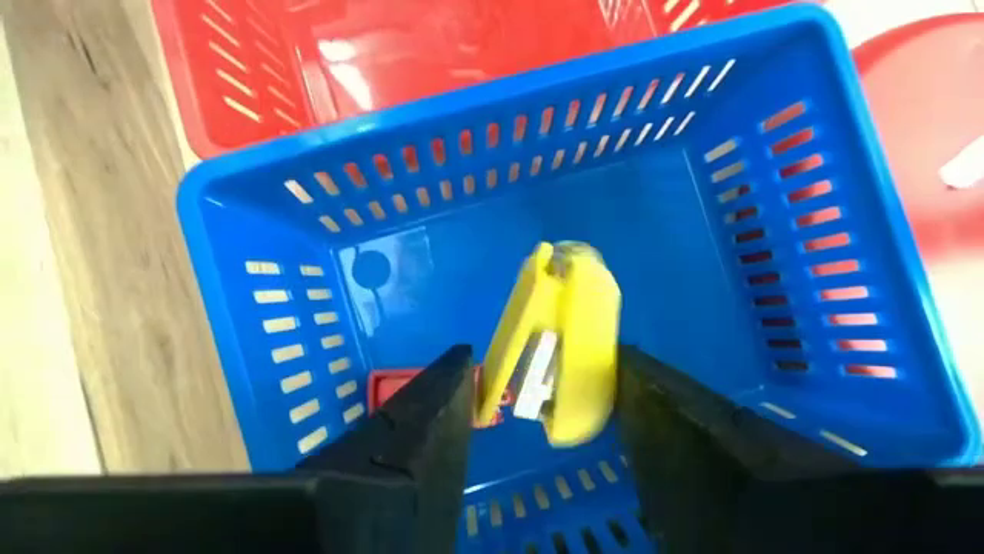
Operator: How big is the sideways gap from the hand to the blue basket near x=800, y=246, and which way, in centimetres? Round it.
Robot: 7 centimeters to the right.
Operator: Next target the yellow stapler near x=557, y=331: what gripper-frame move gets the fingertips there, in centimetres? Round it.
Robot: 0 centimeters to the right, 1 centimeter up, 1 centimeter back.
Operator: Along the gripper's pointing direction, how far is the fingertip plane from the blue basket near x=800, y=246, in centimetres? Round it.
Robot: Approx. 4 centimeters.
